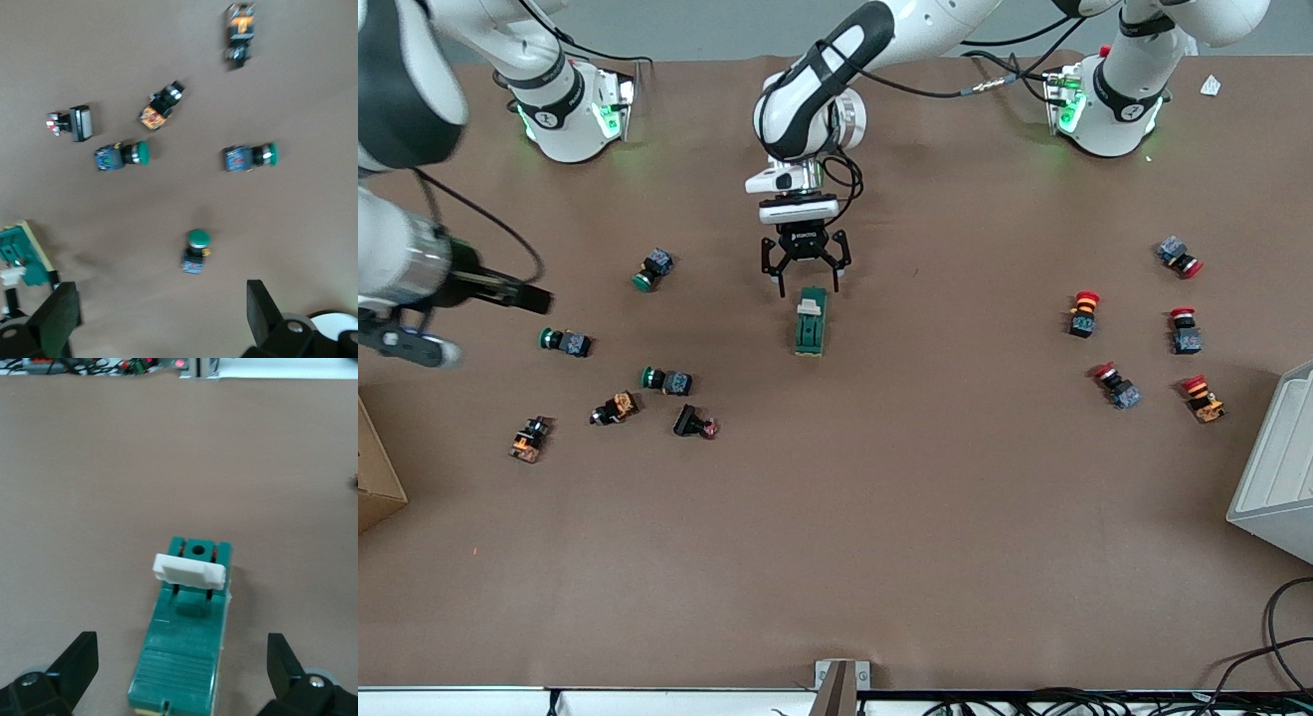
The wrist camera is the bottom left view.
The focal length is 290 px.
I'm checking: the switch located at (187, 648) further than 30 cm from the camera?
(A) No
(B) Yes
(A) No
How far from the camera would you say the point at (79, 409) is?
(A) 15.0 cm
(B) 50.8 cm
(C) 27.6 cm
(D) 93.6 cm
(B) 50.8 cm
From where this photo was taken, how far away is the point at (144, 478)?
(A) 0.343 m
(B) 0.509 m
(A) 0.343 m
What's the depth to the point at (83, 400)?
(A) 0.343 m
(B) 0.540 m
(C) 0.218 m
(B) 0.540 m
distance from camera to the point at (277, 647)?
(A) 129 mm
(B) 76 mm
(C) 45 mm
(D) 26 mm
(A) 129 mm
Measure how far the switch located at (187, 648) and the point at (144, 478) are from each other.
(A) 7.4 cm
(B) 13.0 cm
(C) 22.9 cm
(C) 22.9 cm
